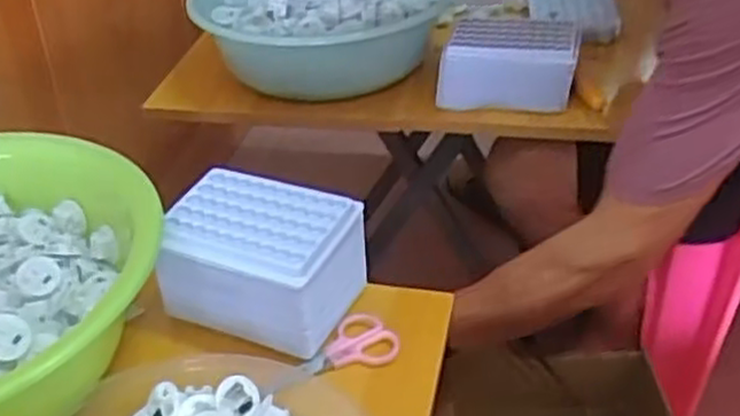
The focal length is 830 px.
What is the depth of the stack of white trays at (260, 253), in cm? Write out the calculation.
Edge pixels: (161, 240), (365, 287)
Physical span: about 15.4 cm
Span in the image = sqrt((365 - 161)^2 + (287 - 240)^2) = 209 px
Depth = focal length * physical span / span in the image = 830 * 15.4 / 209 = 61.2 cm
